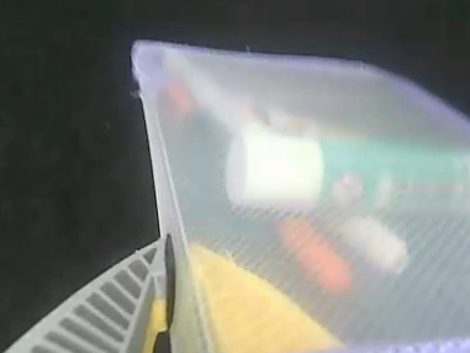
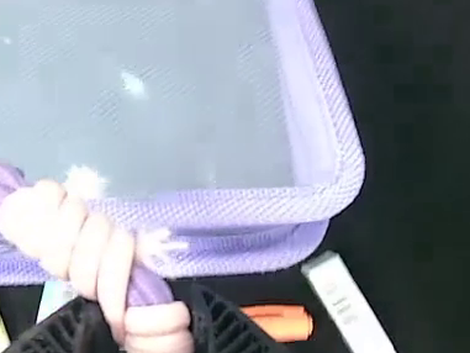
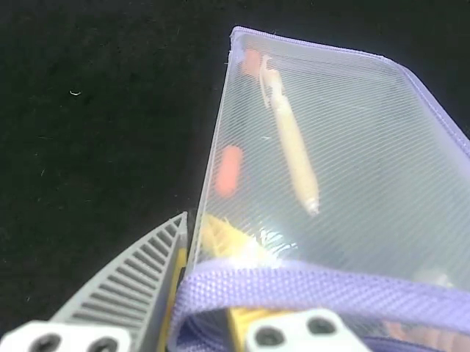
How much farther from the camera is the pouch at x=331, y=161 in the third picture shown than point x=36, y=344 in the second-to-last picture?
4.9 inches.

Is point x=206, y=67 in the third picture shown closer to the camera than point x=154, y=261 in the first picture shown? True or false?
False.

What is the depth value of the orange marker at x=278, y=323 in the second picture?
About 10.3 inches.

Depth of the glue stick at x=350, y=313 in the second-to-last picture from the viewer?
About 10.5 inches.

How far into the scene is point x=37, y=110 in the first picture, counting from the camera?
About 9.2 inches.

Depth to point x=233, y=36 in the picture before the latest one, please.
About 9.7 inches.

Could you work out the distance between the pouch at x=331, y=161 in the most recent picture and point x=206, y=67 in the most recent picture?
About 4.3 inches.

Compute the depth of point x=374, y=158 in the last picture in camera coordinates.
About 9.1 inches.

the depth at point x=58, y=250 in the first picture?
About 9.8 inches.

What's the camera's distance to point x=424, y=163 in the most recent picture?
About 9.1 inches.

